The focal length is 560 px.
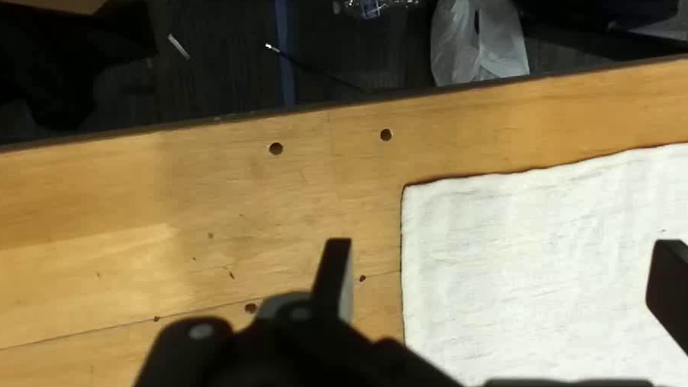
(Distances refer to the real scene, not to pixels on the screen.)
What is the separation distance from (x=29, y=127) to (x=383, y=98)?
1064mm

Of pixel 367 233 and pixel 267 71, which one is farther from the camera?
pixel 267 71

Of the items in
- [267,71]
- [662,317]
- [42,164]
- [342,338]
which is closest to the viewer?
[342,338]

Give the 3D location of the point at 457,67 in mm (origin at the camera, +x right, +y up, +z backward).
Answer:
(240, 269, -1156)

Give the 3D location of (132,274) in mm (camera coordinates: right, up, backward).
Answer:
(-153, -59, -425)

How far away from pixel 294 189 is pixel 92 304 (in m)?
0.17

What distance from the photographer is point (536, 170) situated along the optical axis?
43.9cm

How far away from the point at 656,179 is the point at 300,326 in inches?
17.50

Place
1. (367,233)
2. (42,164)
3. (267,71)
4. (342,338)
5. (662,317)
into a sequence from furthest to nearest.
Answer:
1. (267,71)
2. (367,233)
3. (42,164)
4. (662,317)
5. (342,338)

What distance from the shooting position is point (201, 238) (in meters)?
0.42

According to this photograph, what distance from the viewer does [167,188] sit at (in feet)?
1.33

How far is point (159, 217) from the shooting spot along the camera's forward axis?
1.353 ft

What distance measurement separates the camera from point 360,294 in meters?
0.46

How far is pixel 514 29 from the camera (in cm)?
114.0

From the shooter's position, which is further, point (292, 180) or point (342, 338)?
point (292, 180)

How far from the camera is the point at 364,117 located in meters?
0.41

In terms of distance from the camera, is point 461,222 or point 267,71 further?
point 267,71

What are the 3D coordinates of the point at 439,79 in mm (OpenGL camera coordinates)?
(213, 256, -1223)

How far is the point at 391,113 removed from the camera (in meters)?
0.41

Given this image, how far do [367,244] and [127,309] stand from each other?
0.606 ft

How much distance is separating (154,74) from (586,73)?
3.360ft

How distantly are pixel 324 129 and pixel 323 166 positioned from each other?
2.8 cm

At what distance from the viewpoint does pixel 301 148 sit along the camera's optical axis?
0.41 m
